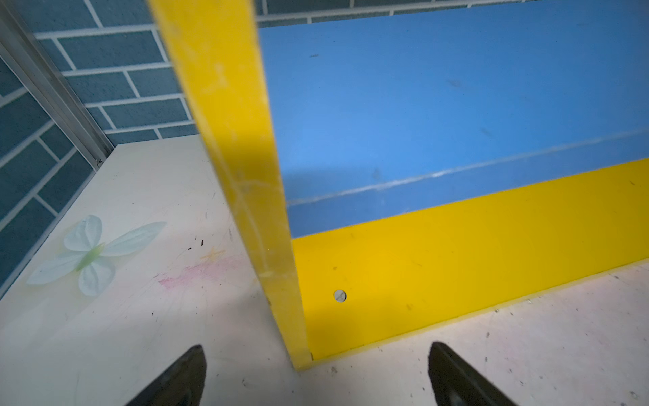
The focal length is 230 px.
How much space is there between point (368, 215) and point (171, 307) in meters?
0.20

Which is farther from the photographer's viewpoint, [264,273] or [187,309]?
[187,309]

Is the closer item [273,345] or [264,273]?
[264,273]

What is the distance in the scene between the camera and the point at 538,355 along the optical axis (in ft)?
0.51

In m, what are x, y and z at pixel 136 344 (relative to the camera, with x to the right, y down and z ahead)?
(-0.137, 0.087, 0.174)

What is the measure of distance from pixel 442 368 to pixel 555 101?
0.10 meters

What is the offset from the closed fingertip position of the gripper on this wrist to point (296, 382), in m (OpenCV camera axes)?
(-0.012, 0.049, 0.059)

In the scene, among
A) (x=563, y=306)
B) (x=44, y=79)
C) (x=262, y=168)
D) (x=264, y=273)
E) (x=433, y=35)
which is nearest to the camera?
(x=262, y=168)

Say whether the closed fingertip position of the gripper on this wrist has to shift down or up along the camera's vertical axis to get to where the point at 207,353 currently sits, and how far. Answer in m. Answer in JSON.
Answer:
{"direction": "down", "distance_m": 0.039}

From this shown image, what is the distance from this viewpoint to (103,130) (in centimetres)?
38.7

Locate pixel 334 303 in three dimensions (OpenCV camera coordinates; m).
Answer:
(0.014, 0.059, 0.175)

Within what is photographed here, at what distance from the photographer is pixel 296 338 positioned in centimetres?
11.4

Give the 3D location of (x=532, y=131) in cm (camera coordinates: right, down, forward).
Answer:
(6.8, -2.7, 7.1)

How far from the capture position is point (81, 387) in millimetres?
158

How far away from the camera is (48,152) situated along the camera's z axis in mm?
326

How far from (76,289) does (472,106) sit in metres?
0.32

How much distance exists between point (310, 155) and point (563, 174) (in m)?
0.08

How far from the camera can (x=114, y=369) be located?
164mm

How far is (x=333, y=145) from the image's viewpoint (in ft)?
0.23

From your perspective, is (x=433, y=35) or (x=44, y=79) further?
(x=44, y=79)

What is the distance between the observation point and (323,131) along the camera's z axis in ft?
0.25

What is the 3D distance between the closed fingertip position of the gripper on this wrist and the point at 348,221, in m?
0.06

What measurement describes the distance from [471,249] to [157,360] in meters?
0.27

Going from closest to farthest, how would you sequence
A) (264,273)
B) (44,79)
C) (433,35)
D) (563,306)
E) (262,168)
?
(262,168), (264,273), (433,35), (563,306), (44,79)

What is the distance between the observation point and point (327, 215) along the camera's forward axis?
0.06 metres

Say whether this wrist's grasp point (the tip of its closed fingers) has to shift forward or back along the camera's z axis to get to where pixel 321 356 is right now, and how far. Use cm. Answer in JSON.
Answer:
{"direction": "forward", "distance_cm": 6.0}

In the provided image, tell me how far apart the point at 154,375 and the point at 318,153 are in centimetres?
18.9
